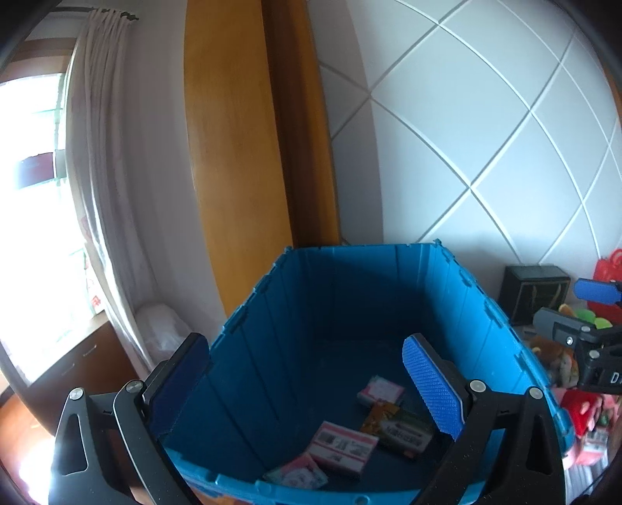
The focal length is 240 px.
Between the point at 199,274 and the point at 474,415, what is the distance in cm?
114.2

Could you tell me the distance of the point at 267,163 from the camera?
1.927 ft

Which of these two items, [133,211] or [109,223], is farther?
[133,211]

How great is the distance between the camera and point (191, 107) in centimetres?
56.7

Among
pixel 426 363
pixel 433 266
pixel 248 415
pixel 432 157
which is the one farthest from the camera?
pixel 432 157

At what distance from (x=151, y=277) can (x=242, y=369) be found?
108.9 cm

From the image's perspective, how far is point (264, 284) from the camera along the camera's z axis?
1.484 feet

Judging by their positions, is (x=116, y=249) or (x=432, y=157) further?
(x=116, y=249)

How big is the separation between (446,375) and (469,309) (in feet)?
1.123

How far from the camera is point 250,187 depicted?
0.625 metres

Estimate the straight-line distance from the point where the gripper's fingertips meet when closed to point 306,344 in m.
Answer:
0.536

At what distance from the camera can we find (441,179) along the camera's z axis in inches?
24.26

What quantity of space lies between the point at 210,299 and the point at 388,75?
1176 mm

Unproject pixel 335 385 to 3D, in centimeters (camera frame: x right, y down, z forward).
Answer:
(7.3, 30.4, 54.9)

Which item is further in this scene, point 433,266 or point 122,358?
point 122,358

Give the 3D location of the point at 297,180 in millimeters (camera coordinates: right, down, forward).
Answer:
(-25, -235, 635)

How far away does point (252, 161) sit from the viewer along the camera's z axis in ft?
1.954

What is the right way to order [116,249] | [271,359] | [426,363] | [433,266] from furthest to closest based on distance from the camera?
[116,249] > [433,266] > [271,359] > [426,363]

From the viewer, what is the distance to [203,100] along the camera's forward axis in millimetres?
550

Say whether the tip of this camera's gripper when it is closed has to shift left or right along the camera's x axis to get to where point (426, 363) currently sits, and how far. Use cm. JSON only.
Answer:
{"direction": "right", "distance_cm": 5.1}

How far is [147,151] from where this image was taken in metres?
0.871

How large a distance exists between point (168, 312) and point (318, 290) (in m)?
0.778

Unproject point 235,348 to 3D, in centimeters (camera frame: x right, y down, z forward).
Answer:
(-10.1, 11.7, 31.7)

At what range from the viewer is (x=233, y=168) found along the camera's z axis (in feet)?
2.024

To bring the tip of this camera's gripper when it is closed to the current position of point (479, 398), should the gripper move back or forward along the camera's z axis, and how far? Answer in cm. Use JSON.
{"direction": "back", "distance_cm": 7.4}

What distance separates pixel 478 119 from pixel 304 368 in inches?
35.85

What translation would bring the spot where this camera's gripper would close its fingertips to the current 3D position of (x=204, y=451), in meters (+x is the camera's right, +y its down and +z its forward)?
(-0.120, 0.184, 0.068)
